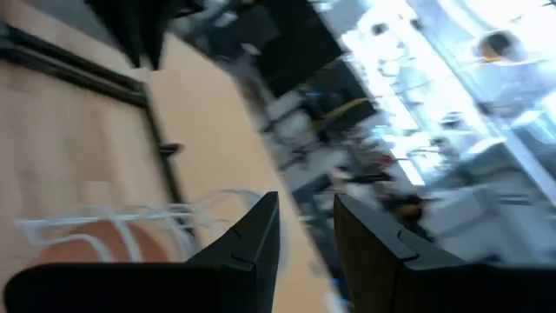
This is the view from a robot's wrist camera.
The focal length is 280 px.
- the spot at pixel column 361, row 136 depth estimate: 359 cm.
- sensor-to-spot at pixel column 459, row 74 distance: 367 cm.
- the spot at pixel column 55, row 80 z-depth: 55 cm.
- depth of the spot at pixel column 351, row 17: 436 cm.
